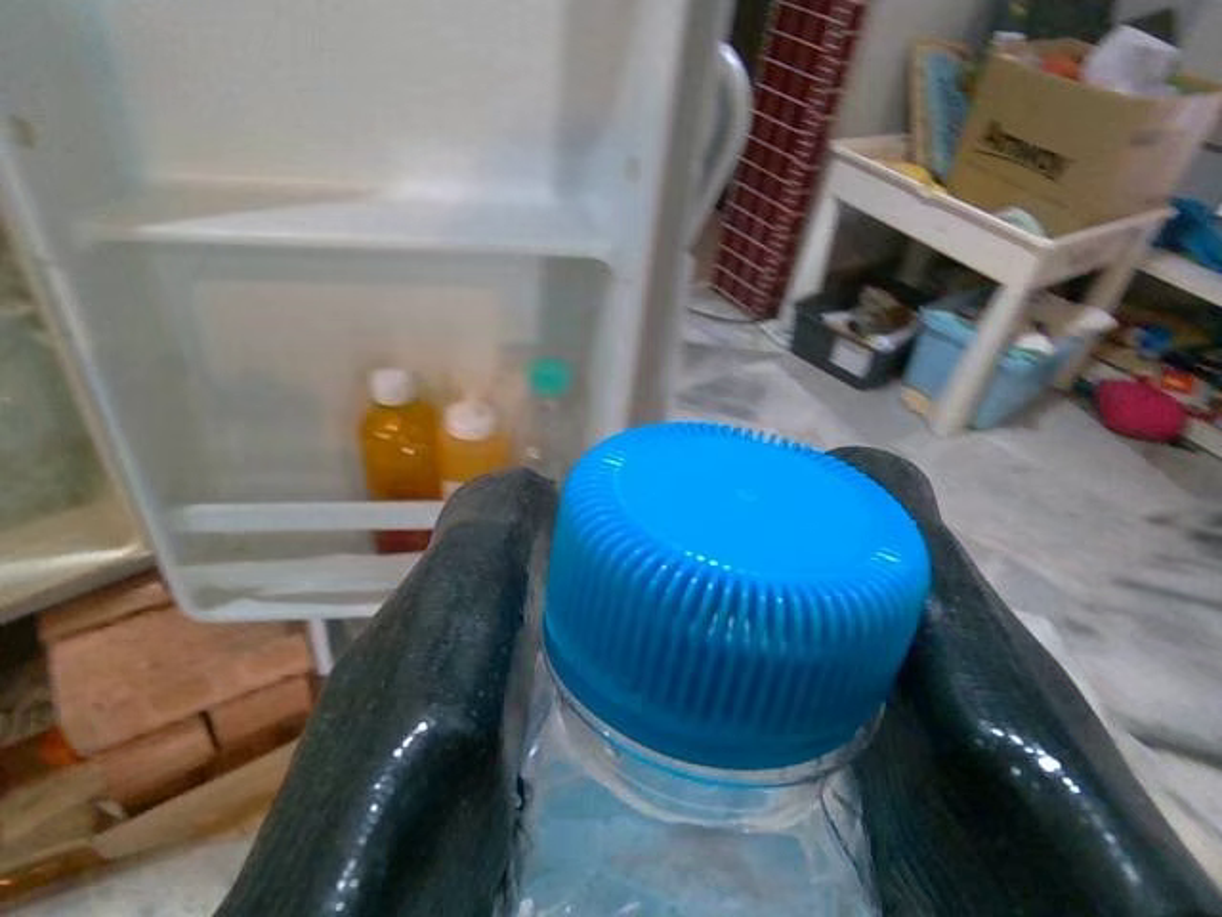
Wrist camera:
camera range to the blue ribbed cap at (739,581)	2 inches.
